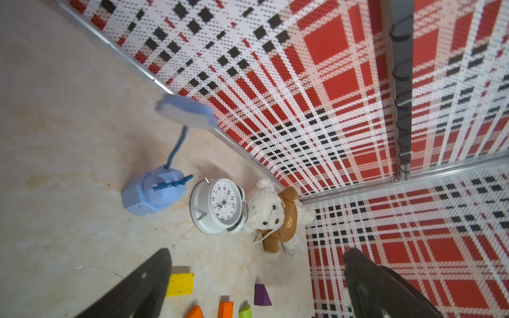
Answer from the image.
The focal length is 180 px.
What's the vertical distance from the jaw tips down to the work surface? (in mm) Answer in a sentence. The tips are 266 mm up.
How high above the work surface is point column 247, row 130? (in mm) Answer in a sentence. It's 37 mm up.
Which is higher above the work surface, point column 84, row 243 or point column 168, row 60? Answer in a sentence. It's point column 168, row 60.
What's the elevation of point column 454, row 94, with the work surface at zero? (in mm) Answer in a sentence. It's 545 mm up.
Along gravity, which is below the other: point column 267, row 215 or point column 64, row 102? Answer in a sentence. It's point column 64, row 102.
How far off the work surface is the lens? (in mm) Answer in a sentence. It's 328 mm up.
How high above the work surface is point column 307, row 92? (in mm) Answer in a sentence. Its height is 254 mm.
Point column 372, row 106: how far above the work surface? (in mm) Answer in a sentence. Its height is 382 mm.
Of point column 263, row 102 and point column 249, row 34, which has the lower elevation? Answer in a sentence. It's point column 263, row 102.
